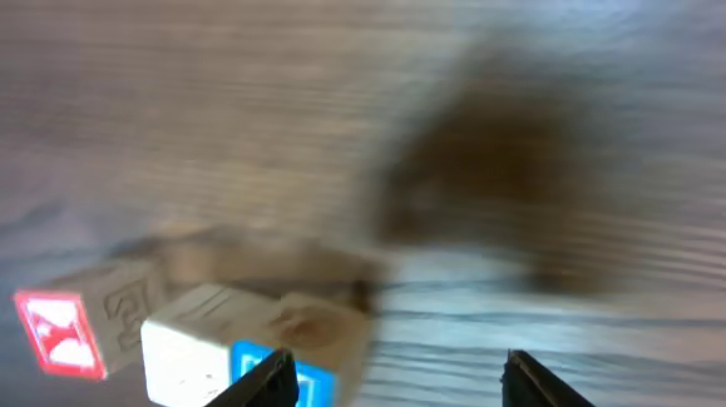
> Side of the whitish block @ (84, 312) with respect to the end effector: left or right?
left
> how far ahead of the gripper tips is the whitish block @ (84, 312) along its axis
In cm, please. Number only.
2.9
